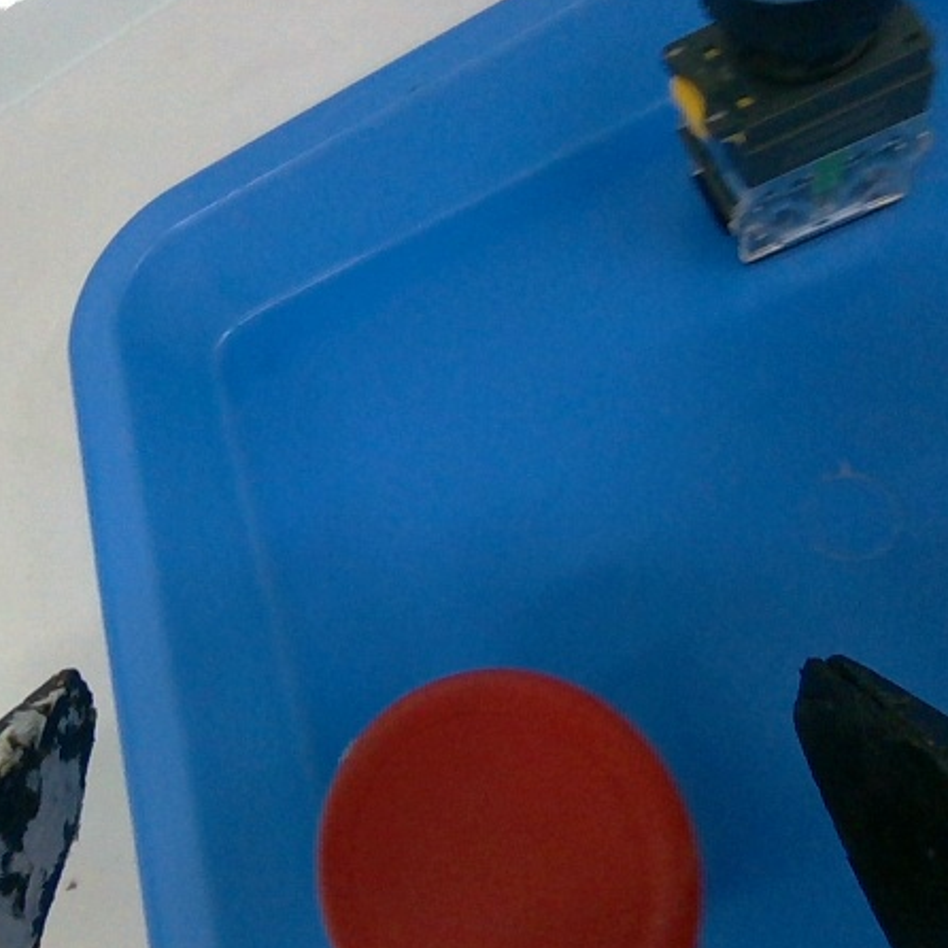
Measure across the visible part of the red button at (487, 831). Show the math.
True size ≈ 3.5 cm
Endpoints: (322, 831), (693, 831)
Size in the image = 693 - 322 = 371 px
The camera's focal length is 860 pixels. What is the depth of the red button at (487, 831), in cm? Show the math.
Distance = focal length · true size / size in the image = 860 · 3.5 / 371 = 8.1 cm
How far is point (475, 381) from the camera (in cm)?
18.6
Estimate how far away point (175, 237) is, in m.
0.201
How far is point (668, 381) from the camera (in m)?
0.170
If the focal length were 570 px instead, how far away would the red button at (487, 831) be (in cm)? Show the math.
Distance = focal length · true size / size in the image = 570 · 3.5 / 371 = 5.4 cm
